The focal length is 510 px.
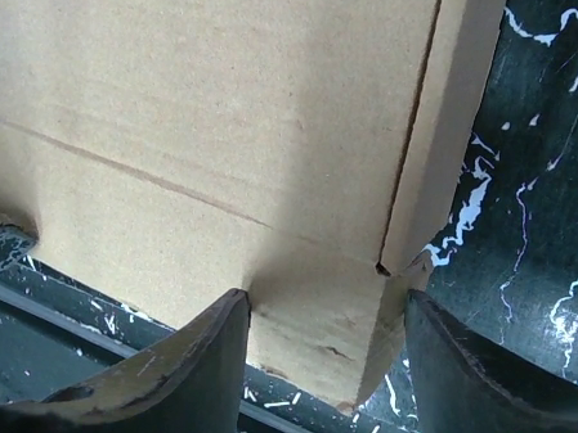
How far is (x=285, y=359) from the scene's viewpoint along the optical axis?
152mm

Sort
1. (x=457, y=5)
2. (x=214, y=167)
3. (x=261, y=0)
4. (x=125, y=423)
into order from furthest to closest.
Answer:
1. (x=214, y=167)
2. (x=261, y=0)
3. (x=457, y=5)
4. (x=125, y=423)

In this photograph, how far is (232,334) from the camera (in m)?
0.12

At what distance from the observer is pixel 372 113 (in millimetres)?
116

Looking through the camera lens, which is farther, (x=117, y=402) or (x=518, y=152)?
(x=518, y=152)

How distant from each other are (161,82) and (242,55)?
31 millimetres

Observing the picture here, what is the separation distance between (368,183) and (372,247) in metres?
0.02

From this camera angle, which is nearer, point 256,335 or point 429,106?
point 429,106

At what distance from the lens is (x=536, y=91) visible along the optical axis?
0.14 metres

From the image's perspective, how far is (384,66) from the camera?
0.11 m

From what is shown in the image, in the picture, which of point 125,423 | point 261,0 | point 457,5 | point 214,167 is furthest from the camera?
point 214,167

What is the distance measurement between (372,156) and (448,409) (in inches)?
2.31

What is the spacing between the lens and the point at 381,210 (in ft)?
0.40

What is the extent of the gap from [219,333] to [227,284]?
0.154 feet

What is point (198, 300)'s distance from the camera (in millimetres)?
166

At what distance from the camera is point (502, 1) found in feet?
0.44

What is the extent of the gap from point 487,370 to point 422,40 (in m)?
0.07

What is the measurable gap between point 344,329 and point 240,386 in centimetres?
3.2

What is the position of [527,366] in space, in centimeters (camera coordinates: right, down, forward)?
(4.2, 2.7, 8.5)

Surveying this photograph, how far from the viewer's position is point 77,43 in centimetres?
16.4

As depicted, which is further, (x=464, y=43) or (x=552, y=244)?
(x=552, y=244)

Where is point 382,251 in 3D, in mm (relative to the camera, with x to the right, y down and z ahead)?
(24, 9, 125)

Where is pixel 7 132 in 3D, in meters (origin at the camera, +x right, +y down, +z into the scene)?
(-0.103, -0.030, 0.195)
